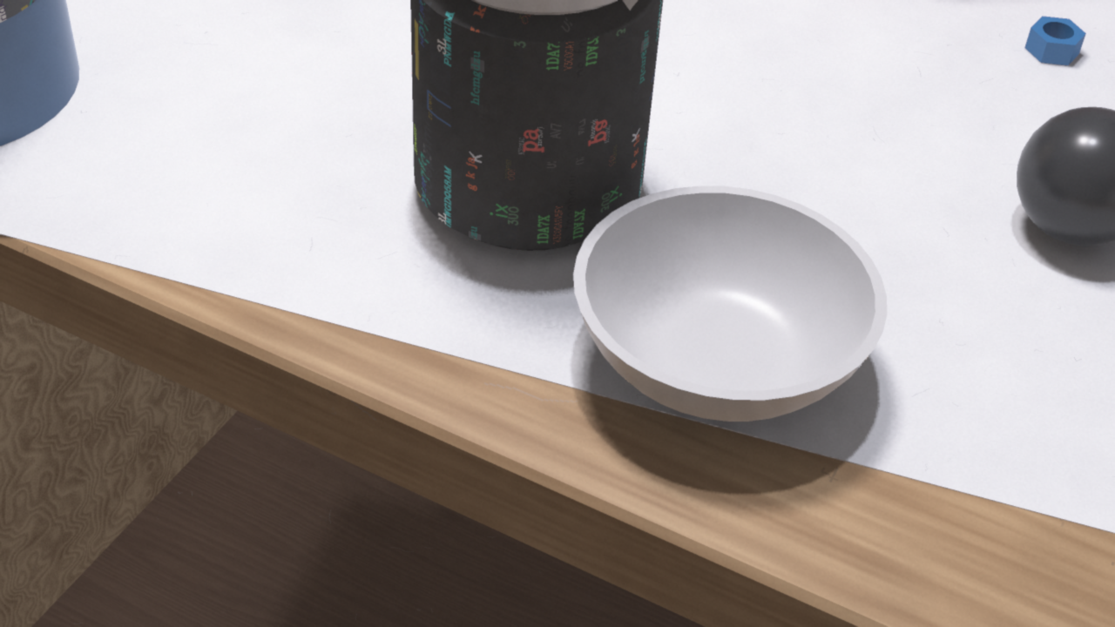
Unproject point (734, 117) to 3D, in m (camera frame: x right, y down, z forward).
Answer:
(0.056, -0.062, 0.493)

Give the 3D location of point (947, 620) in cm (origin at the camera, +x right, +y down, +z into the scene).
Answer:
(9.0, 7.1, 35.7)

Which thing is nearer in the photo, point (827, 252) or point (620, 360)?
point (620, 360)

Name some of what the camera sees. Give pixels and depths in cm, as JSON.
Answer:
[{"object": "nut", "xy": [1055, 40], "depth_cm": 51.8}]

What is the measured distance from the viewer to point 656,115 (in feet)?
1.611

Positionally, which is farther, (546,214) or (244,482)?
(244,482)

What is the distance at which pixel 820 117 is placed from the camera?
49.4 centimetres

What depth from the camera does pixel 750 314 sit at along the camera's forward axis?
1.382 ft

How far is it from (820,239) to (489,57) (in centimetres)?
10.1

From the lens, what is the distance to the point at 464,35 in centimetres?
39.1

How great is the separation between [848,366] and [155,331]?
18.7 cm

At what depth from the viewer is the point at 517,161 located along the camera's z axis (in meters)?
0.412

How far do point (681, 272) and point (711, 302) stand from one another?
0.038 ft

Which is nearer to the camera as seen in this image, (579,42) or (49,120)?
(579,42)

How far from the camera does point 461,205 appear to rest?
430 mm

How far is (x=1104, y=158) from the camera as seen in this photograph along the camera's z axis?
1.401ft

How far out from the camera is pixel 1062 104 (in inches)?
19.92

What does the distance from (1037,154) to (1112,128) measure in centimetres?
2.1
